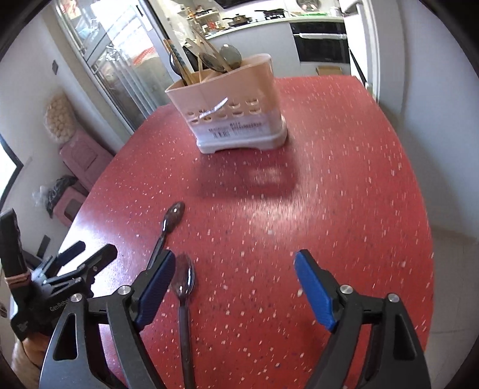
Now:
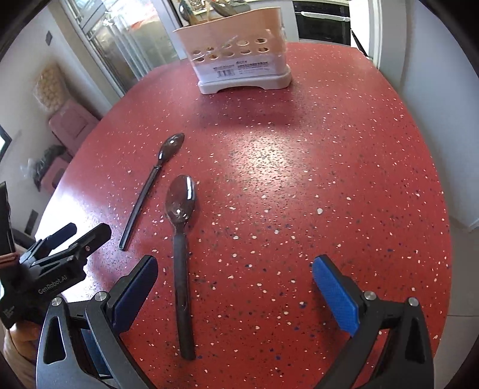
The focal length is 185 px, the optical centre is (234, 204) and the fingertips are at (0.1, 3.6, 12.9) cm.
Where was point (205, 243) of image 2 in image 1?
[204, 314]
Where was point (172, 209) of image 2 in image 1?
[176, 287]
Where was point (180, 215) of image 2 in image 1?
[183, 291]
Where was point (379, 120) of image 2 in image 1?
[375, 179]
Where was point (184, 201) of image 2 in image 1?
[185, 280]
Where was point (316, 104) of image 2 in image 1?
[310, 169]
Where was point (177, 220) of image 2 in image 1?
[180, 295]
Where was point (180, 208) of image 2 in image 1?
[182, 285]
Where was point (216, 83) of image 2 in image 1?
[213, 144]
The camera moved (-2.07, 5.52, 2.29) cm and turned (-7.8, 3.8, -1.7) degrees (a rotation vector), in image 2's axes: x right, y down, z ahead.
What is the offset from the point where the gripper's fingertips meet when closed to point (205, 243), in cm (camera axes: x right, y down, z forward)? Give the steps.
Match in image 1: (204, 314)
Lens distortion: too large to triangulate
Depth by eye: about 14.9 cm
Right of the camera = (x - centre x) * depth / focal length = (205 - 234) * 14.9 / 185 = -2.3 cm
Down from the camera = (y - centre y) * depth / focal length = (243 - 204) * 14.9 / 185 = 3.1 cm
From the fingertips = (right, down, depth) - fingertips = (-2.3, 3.1, 14.9) - (0.1, 3.6, 12.9) = (-2.4, -0.5, 2.0) cm
Would closing now pinch that exact spot? no
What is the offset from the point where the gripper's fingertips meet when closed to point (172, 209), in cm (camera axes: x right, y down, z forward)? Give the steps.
Match in image 1: (176, 287)
Lens distortion: too large to triangulate
Depth by eye: about 15.9 cm
Right of the camera: about -5.5 cm
Down from the camera: about 0.4 cm
From the fingertips = (right, down, depth) - fingertips = (-5.5, 0.4, 15.9) - (0.1, 3.6, 12.9) = (-5.6, -3.2, 3.0) cm
Would closing now pinch that exact spot? no
